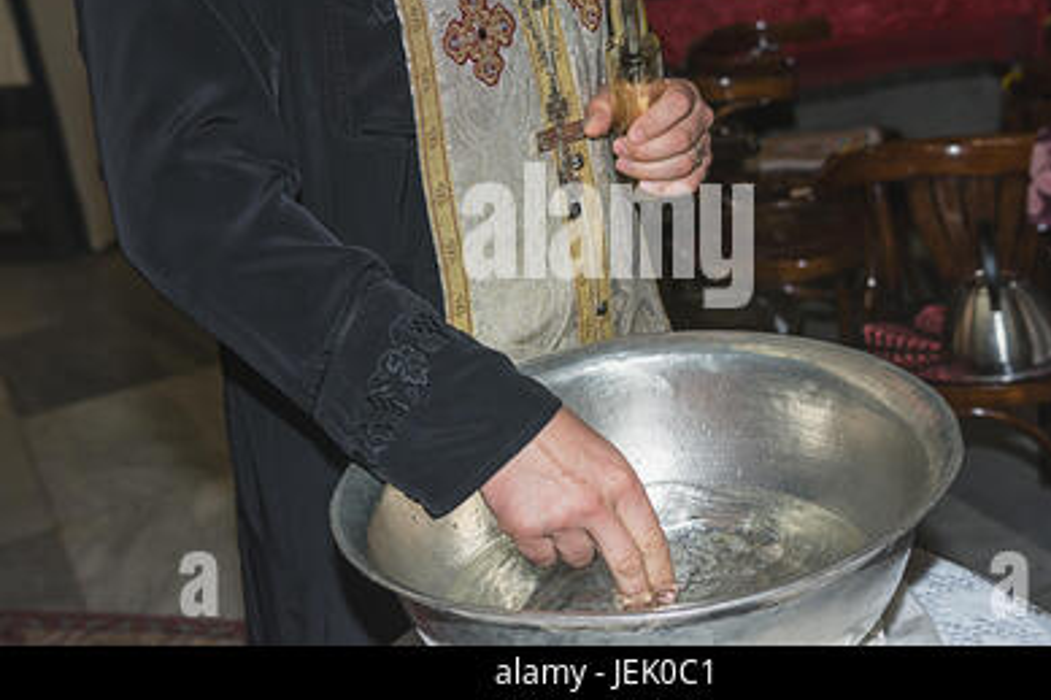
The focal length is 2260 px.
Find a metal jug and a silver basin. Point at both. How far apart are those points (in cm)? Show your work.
Metal jug: pixel (1001, 320), depth: about 384.8 cm
Silver basin: pixel (722, 490), depth: about 203.9 cm
Difference across the image: about 57.8 cm
Depth difference = 384.8 - 203.9 = 180.9 cm
Straight-line distance = sqrt(difference across the image^2 + depth difference^2) = sqrt(57.8^2 + 180.9^2) = 189.9 cm
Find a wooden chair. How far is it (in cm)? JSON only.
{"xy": [938, 260], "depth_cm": 423.0}
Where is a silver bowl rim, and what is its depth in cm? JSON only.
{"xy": [687, 606], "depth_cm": 172.5}
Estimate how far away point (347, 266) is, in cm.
197.3
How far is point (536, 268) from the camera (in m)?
2.379
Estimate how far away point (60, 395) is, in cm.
610.9
